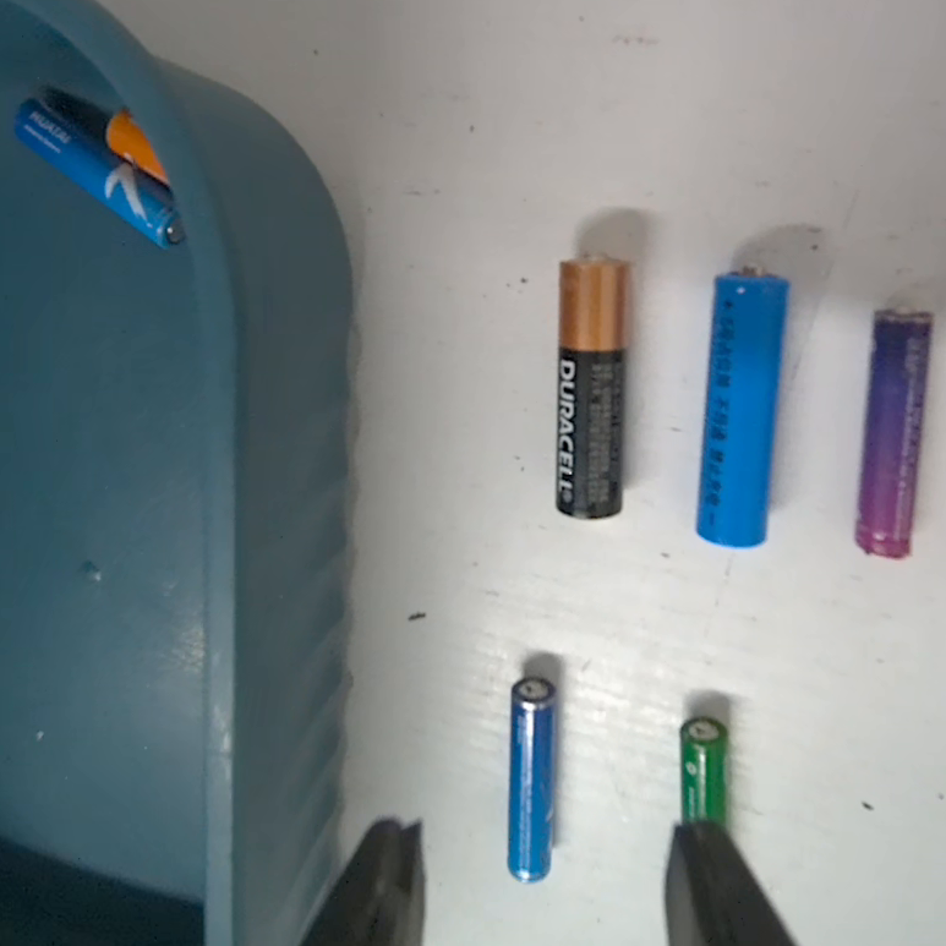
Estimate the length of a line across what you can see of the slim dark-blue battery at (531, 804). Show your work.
Real span ≈ 4.5 cm
Endpoints: (530, 881), (533, 676)
Apparent span = √((533 − 530)² + (881 − 676)²) = 205 px
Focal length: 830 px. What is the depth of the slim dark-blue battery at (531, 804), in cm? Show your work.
Depth = focal length × real span ÷ apparent span = 830 × 4.5 ÷ 205 = 18.2 cm
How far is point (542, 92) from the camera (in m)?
0.163
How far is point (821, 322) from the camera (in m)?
0.159
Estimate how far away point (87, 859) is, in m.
0.226
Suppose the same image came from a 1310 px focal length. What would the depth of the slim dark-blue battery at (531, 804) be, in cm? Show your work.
Depth = focal length × real span ÷ apparent span = 1310 × 4.5 ÷ 205 = 28.8 cm
